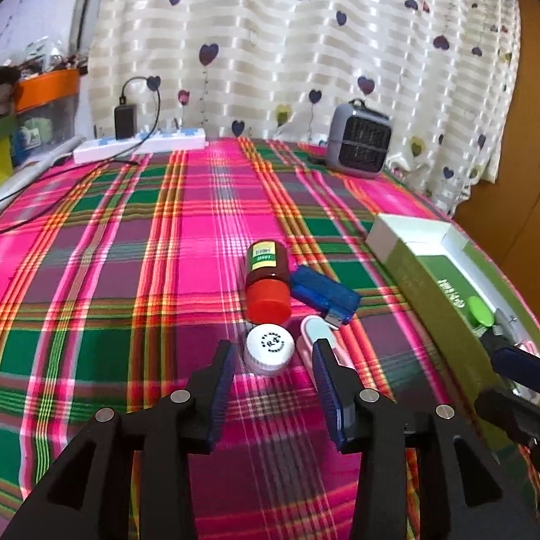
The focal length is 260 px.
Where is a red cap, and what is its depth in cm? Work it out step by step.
Location: (268, 296)
Opposite edges: (246, 302), (290, 300)
Apparent span = √((290 - 246)² + (302 - 300)²) = 44 px
True span ≈ 2.6 cm
Depth = focal length × true span / apparent span = 260 × 2.6 / 44 = 15.4 cm
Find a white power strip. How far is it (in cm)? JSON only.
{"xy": [187, 139], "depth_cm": 39.0}
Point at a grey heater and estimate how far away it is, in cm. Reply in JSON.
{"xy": [359, 135], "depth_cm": 37.4}
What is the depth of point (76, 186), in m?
0.269
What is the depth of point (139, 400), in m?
0.116
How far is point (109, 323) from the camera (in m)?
0.146
